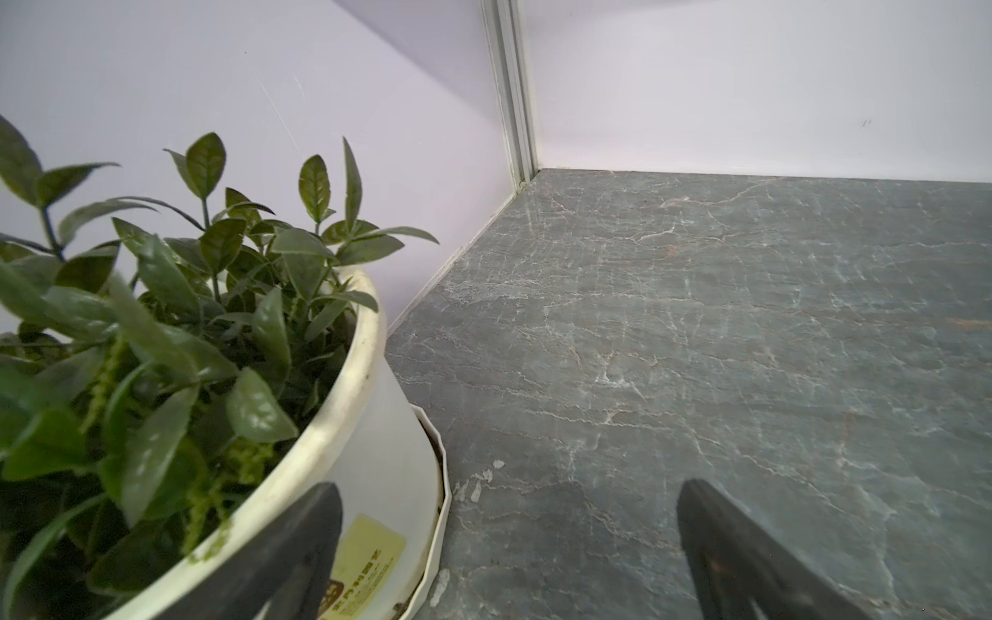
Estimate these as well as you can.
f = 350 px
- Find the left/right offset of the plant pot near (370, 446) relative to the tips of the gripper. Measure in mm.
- left by 49mm
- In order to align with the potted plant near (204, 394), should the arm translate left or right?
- left
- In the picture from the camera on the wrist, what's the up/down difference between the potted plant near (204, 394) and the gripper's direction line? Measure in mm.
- up by 24mm
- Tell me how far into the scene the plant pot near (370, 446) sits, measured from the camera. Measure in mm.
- 132mm
